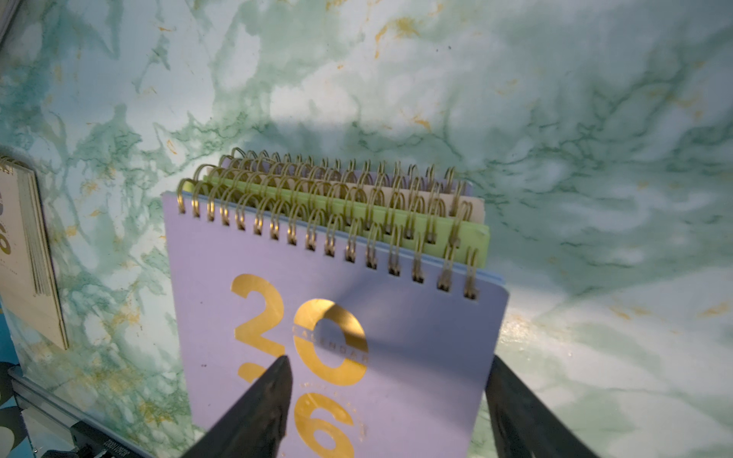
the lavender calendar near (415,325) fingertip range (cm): 2.3
